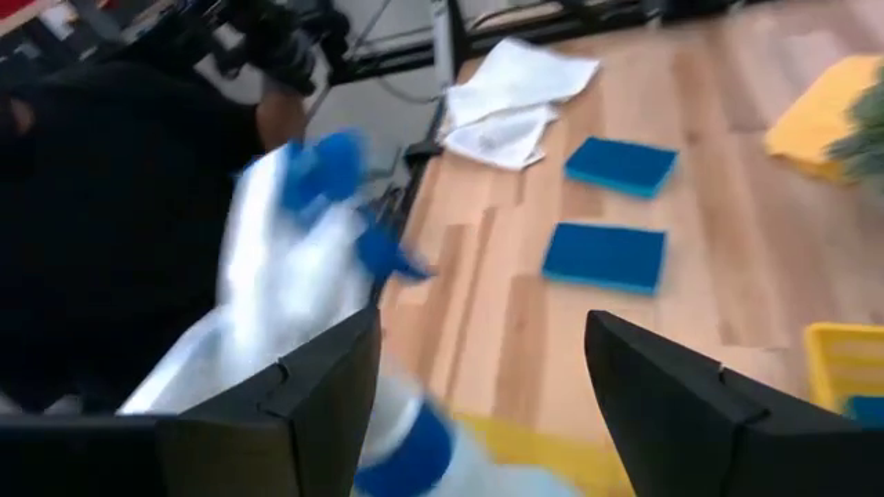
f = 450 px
Quick question, how long is the blue sponge at pixel (602, 256)?
10.4 cm.

Checking: how far is the basket at pixel (846, 345) from my camera right now?
28.6 cm.

Please tell me the depth of the blue sponge at pixel (602, 256) as seen from the camera.
42.6 cm.

